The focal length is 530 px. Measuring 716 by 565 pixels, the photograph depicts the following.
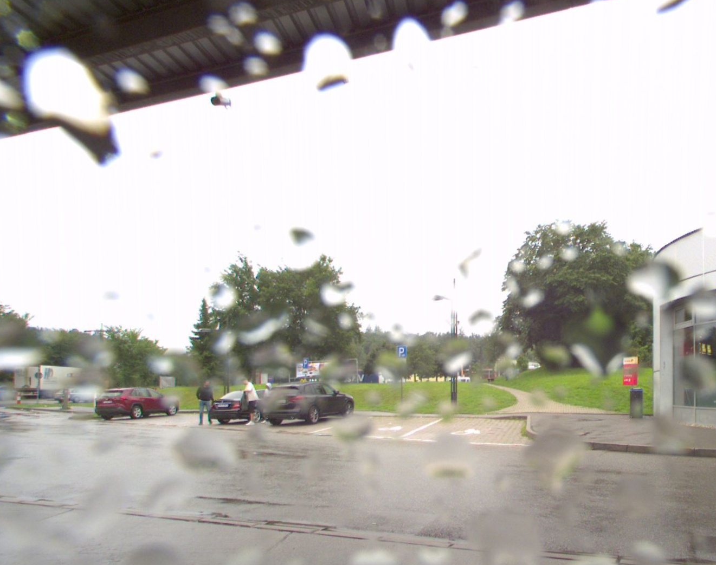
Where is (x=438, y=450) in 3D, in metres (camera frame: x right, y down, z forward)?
(1.70, 3.58, 11.05)

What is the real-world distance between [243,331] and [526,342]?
2765 cm

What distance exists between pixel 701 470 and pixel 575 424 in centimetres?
679

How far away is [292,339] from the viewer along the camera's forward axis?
5918 centimetres

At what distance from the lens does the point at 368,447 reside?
41.1 ft

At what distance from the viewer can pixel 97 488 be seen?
27.8ft

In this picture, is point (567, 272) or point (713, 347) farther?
point (567, 272)

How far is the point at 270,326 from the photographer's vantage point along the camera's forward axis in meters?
54.5

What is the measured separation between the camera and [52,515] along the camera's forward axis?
6.72 meters

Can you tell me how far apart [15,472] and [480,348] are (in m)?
66.7

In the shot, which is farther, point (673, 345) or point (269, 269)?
point (269, 269)

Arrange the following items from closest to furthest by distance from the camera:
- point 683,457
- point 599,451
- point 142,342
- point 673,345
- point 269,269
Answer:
point 683,457, point 599,451, point 673,345, point 269,269, point 142,342

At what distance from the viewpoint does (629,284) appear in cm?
4091

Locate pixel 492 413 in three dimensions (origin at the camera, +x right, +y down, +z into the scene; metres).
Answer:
(5.41, 5.18, 20.51)

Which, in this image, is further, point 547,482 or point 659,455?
point 659,455

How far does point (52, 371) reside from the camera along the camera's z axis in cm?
7631

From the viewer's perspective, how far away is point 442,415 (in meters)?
20.3

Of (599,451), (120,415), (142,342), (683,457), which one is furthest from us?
(142,342)

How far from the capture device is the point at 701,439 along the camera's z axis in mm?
9330

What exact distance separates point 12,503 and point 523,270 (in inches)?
1485

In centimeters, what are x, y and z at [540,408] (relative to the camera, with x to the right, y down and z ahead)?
(749, 504, 2044)

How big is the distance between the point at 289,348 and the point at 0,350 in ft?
107

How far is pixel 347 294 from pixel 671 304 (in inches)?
2045
